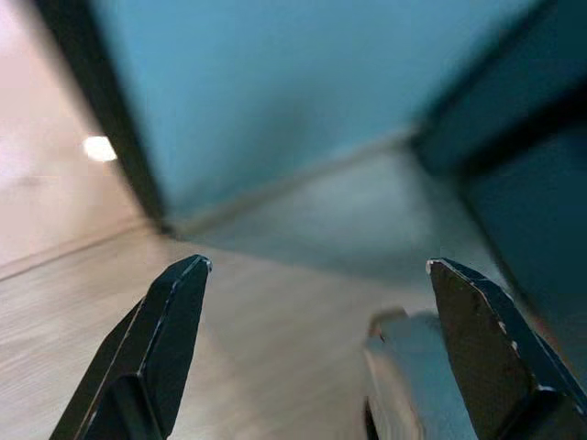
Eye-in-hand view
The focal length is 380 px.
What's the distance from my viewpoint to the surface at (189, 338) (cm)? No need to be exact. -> Close to 9 centimetres.
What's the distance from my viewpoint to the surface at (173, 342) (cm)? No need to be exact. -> Close to 8 centimetres.
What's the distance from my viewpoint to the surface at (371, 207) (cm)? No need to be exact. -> Close to 80 centimetres.
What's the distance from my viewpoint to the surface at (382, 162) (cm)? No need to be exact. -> Close to 84 centimetres.
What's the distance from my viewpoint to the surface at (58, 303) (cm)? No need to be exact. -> Close to 58 centimetres.
